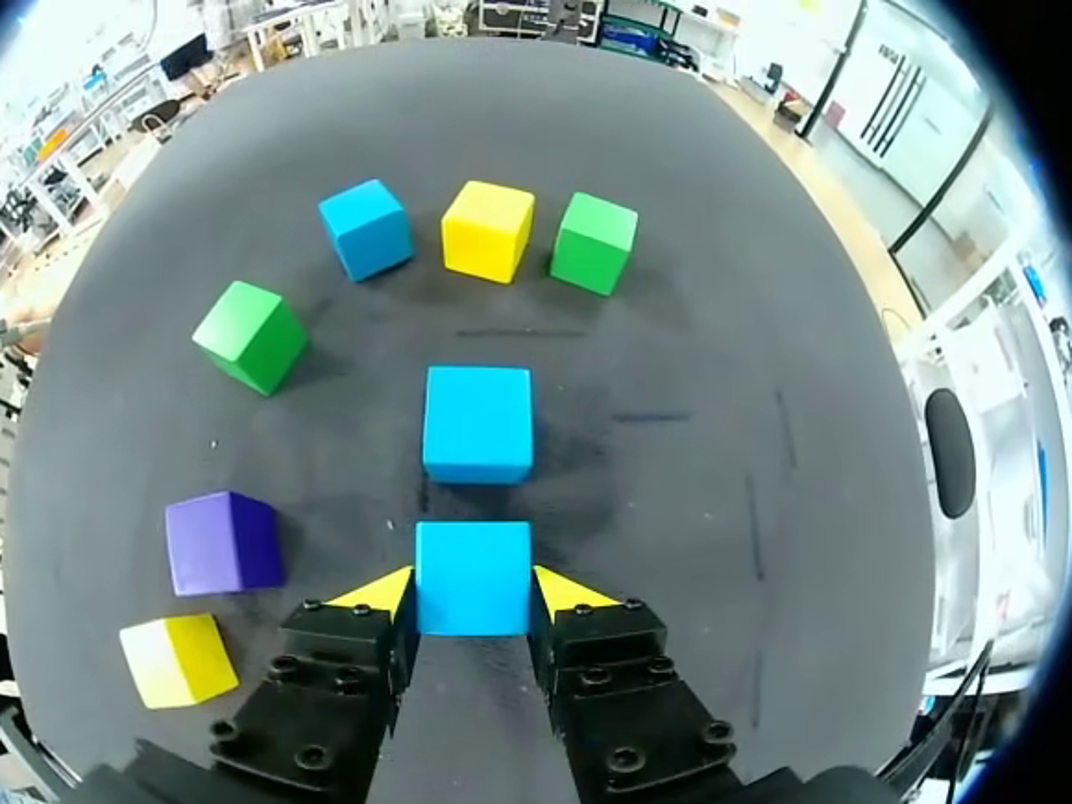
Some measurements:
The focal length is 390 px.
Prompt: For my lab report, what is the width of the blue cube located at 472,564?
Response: 0.028 metres

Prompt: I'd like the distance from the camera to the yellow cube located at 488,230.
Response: 0.135 metres

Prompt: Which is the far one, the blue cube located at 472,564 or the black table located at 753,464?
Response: The black table

